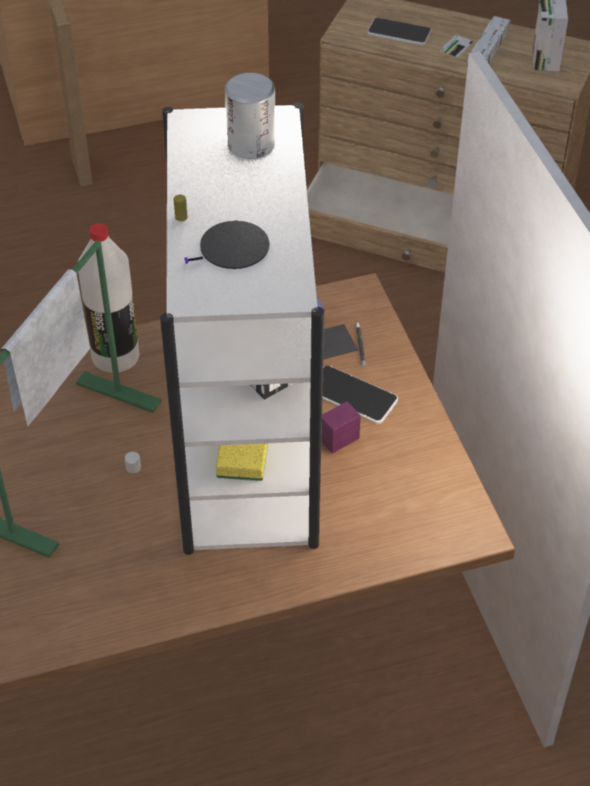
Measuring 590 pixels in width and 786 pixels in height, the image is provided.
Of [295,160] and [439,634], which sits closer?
[295,160]

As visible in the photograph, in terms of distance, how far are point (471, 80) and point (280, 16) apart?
2.33 m

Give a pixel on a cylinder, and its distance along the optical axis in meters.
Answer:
(132,462), 2.430 meters

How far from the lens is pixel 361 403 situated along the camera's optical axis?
100.31 inches

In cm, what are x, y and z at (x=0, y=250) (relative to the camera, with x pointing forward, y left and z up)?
(393.3, 81.4, 39.4)

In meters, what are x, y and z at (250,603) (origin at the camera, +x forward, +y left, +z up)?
(2.274, 0.072, -0.337)

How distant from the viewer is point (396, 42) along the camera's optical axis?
3.73 m

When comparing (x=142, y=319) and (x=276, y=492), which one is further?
(x=142, y=319)

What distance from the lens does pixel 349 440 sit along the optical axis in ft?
8.15

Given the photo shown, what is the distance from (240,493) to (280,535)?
14.8 cm

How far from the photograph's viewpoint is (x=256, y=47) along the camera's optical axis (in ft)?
13.88

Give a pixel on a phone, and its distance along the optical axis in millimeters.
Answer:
(357, 394), 2561 millimeters

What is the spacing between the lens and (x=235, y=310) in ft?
6.39

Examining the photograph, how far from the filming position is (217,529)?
235.9 cm

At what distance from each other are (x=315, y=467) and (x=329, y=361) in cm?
47.6

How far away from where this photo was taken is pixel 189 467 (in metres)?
2.28

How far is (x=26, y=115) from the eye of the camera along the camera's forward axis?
163.68 inches

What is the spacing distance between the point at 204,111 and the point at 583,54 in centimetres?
176.4

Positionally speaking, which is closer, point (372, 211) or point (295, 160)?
point (295, 160)
